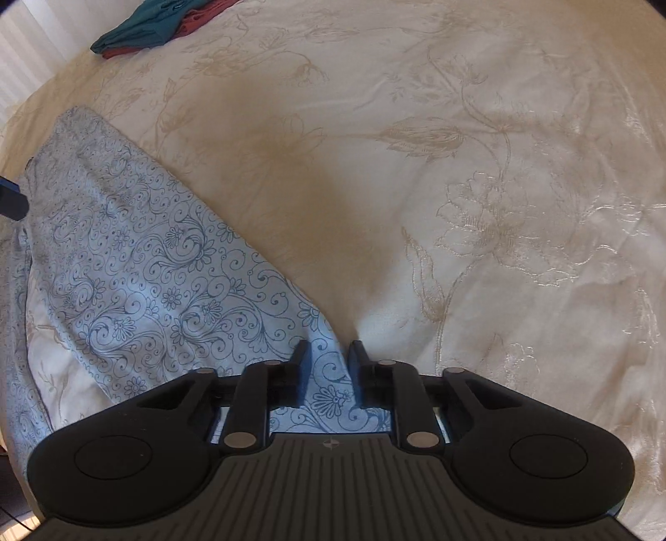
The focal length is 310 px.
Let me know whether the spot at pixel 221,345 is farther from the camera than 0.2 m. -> nope
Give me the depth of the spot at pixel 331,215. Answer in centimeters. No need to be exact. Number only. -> 19
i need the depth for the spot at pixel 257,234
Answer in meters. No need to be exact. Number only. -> 0.19
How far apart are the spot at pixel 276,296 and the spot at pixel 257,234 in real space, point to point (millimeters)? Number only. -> 44
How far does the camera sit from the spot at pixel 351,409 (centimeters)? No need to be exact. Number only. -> 15
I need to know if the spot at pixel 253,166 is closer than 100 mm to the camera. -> nope
